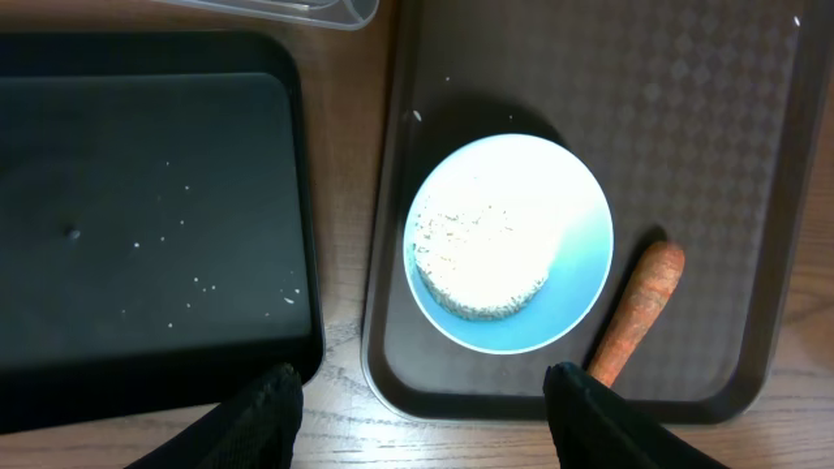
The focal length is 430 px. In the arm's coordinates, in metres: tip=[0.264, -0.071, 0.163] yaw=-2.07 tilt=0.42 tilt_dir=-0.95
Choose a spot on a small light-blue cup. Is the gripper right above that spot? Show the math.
Small light-blue cup: pixel (516, 334)
Where the gripper would land: (365, 268)
Error right in the image ≈ 0.091 m
Error up in the image ≈ -0.039 m
Image right, in the arm's axes = (cos(yaw), sin(yaw)) = (cos(-2.07), sin(-2.07)) = (-0.479, -0.878)
Image up, in the arm's axes = (-sin(yaw), cos(yaw)) = (0.878, -0.479)
Move = error right × image right + error up × image up = 0.091 × (-0.479, -0.878) + (-0.039) × (0.878, -0.479) = (-0.078, -0.061) m
Goal = tip + move = (0.264, -0.071) + (-0.078, -0.061) = (0.186, -0.132) m
Length of the move = √((-0.078)² + (-0.061)²) = 0.099 m
Lined up (within 0.02 m)? 0.099 ≥ 0.02, so no
